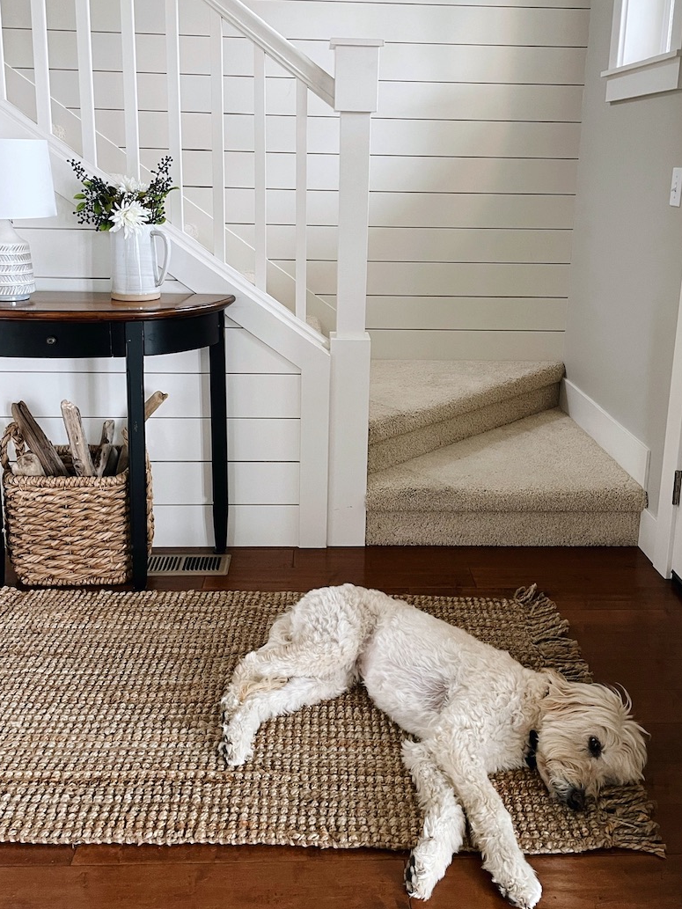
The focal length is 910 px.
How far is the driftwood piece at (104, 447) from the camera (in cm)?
268.2
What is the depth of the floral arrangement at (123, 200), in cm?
248.4
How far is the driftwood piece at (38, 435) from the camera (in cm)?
261.9
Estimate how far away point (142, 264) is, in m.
2.520
